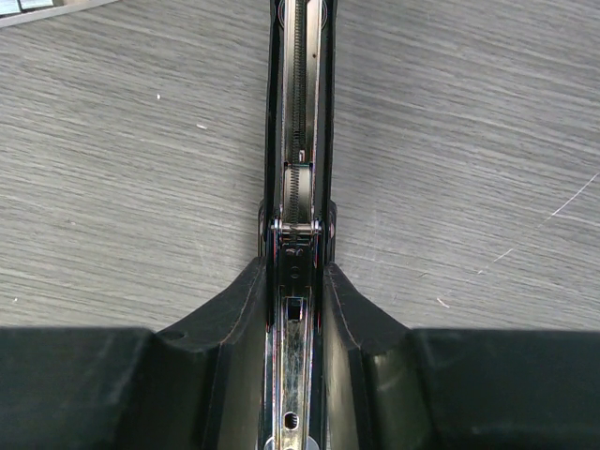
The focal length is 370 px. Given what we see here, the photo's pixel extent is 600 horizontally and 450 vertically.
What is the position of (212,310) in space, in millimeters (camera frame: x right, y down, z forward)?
(-22, 21, 91)

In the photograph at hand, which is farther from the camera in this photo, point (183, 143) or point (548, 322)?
point (548, 322)

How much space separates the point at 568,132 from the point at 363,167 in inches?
3.84

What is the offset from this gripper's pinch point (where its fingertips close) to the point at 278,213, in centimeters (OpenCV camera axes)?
(-0.5, -2.2, -2.0)

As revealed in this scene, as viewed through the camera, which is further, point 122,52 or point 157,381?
point 122,52

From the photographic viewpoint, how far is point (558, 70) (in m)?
0.162

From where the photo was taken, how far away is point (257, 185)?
0.167m

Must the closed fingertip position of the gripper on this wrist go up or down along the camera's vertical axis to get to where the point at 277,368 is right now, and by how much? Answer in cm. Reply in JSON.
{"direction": "down", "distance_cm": 3.8}

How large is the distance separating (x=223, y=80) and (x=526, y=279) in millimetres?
175

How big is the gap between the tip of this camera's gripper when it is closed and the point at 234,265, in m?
0.039

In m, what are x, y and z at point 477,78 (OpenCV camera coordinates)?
(0.078, -0.065, 0.162)

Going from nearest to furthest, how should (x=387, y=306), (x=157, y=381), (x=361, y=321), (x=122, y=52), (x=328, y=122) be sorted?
(x=157, y=381), (x=361, y=321), (x=328, y=122), (x=122, y=52), (x=387, y=306)

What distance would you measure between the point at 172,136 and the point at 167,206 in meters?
0.032

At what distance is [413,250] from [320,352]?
0.227ft

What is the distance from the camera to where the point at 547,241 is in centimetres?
18.0

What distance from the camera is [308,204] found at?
128 millimetres

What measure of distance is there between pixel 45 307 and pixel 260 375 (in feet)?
0.414

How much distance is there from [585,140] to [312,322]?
0.502 ft

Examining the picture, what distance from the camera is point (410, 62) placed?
159 mm

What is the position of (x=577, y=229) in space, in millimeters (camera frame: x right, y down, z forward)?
(136, 2, 180)

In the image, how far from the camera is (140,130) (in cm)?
15.9

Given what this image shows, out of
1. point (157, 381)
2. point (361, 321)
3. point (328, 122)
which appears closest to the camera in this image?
point (157, 381)

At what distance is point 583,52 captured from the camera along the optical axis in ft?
0.529

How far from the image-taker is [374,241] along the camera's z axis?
0.176m

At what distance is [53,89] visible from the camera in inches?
6.06

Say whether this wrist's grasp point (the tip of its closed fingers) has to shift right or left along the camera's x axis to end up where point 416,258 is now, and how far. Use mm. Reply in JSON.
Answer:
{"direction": "right", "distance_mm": 59}

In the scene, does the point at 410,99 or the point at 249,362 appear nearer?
the point at 249,362
